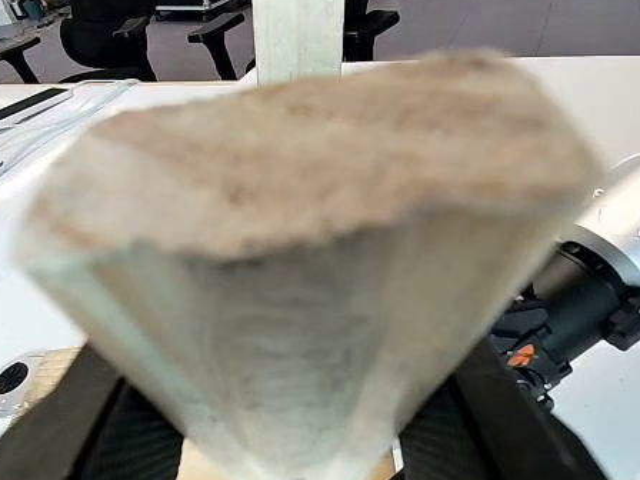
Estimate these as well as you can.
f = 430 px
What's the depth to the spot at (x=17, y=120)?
579mm.

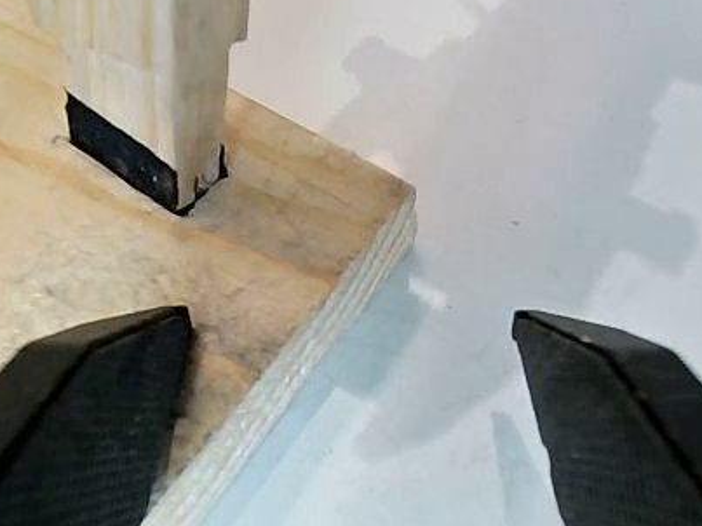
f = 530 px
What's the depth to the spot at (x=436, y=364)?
126mm.

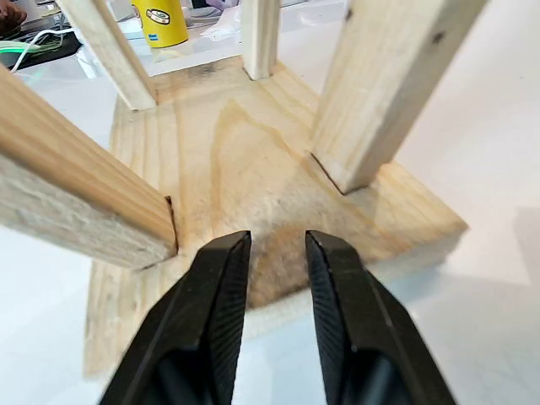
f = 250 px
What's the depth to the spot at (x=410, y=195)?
111mm.

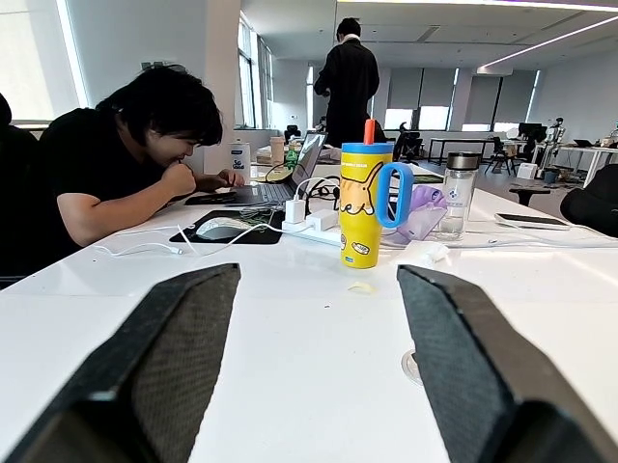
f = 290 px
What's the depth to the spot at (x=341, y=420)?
242mm.

